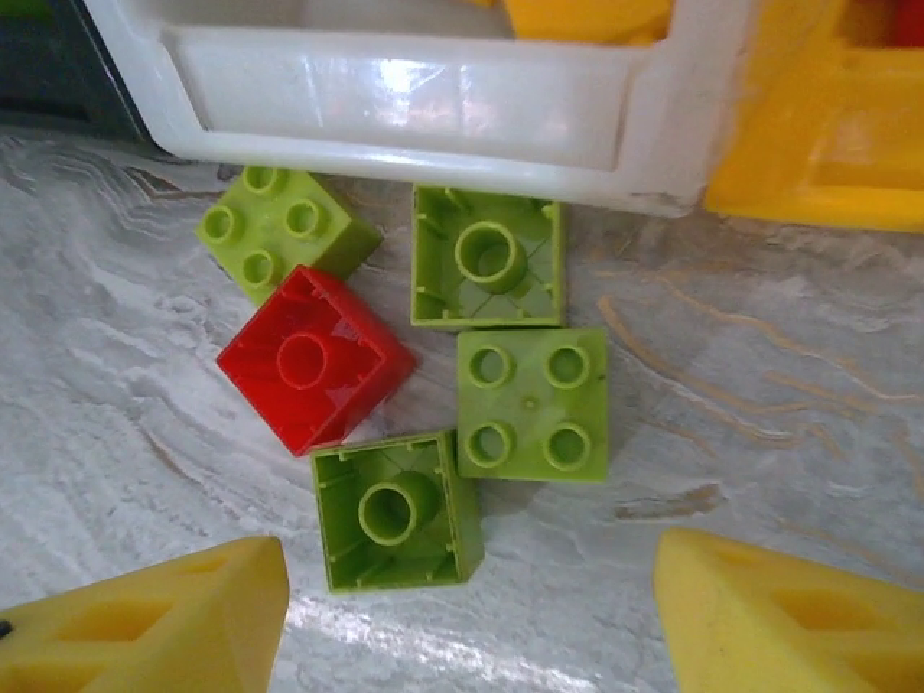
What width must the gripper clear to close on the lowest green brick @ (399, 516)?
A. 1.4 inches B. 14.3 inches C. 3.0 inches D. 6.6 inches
A
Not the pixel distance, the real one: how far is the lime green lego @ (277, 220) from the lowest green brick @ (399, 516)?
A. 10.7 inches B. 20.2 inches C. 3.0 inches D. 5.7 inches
C
